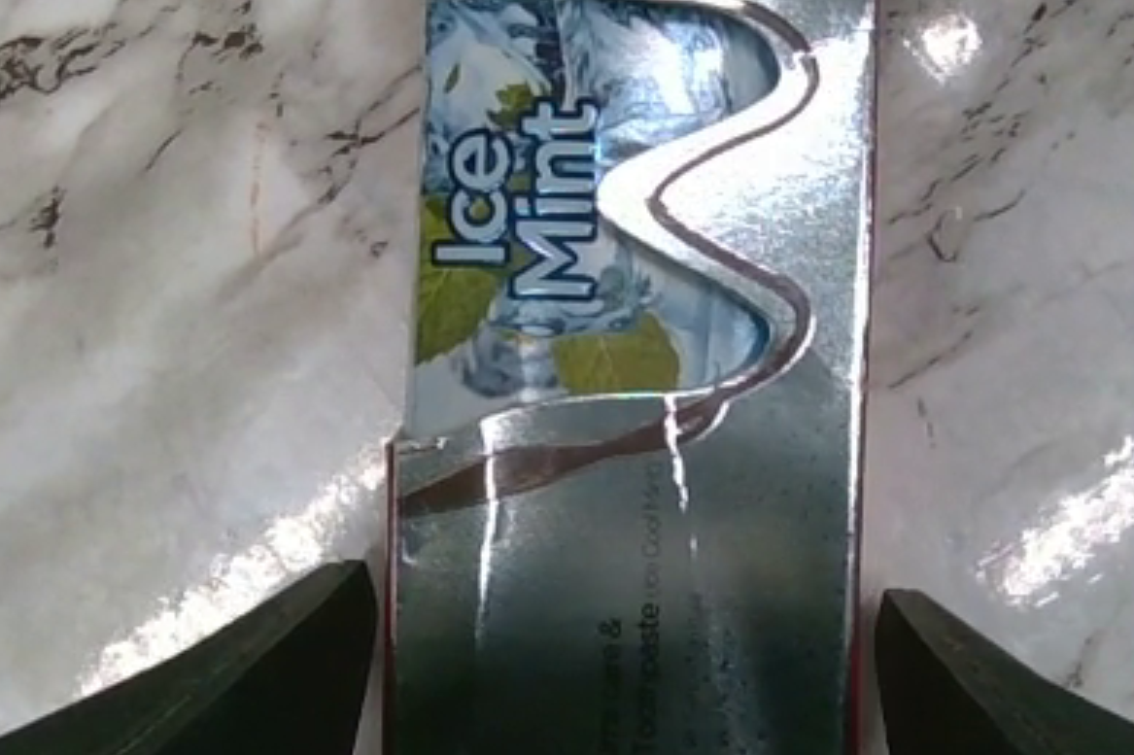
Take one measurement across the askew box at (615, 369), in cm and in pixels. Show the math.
Real size: about 4.3 cm
Edge pixels: (418, 364), (861, 377)
Size in the image = sqrt((861 - 418)^2 + (377 - 364)^2) = 443 px
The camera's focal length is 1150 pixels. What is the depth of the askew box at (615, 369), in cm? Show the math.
Distance from the camera = focal length * real size / size in the image = 1150 * 4.3 / 443 = 11.2 cm
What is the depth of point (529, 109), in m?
0.109
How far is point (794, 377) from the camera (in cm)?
11.2
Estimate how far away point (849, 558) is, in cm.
11.4
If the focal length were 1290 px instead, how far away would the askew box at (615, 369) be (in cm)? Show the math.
Distance from the camera = focal length * real size / size in the image = 1290 * 4.3 / 443 = 12.5 cm
